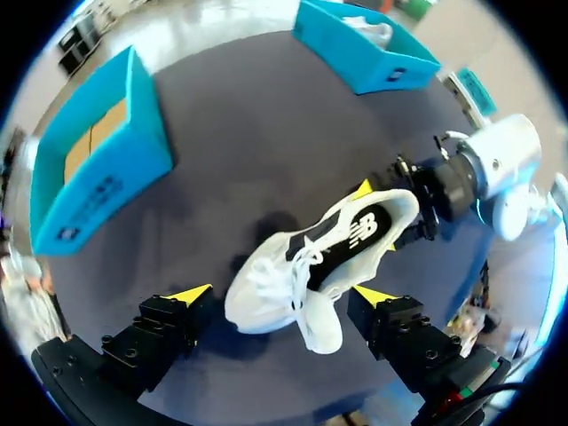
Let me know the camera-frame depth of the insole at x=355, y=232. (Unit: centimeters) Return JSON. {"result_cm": 25.8}
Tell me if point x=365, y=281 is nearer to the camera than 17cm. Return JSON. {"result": false}
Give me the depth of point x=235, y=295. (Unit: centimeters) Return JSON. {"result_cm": 21.9}
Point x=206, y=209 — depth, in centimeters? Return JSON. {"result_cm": 27.5}
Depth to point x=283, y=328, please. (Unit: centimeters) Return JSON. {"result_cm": 26.6}
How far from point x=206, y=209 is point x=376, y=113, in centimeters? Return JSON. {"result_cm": 40.5}
